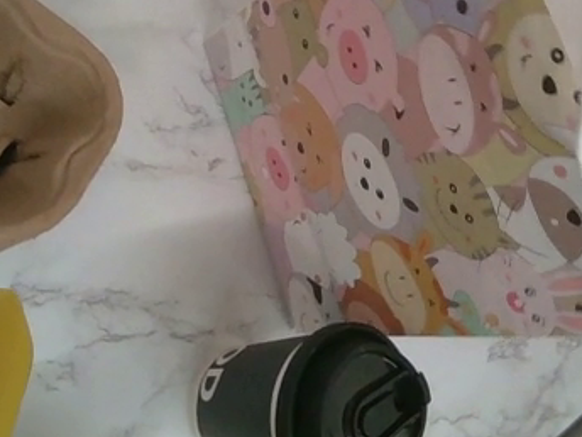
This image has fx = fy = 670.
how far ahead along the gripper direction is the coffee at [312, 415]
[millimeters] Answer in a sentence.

Along the gripper's pointing direction, the coffee at [312, 415] lies ahead of the fingertips by 128 mm.

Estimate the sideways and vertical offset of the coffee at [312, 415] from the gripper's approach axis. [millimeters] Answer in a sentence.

Aligning the claw with the coffee at [312, 415] in gripper coordinates takes 7 mm left and 192 mm down.

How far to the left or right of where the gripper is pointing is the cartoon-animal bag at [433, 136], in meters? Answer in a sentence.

The TCP must translate sideways to align with the cartoon-animal bag at [433, 136], by 0.046 m right.

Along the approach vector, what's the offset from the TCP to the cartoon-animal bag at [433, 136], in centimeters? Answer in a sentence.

Only counting the approach direction, the cartoon-animal bag at [433, 136] is forward of the fingertip plane by 18.2 cm.

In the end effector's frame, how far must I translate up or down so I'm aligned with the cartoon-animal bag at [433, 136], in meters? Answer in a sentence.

For the arm to point straight at the cartoon-animal bag at [433, 136], its up/down shift in the gripper's frame is 0.076 m down.

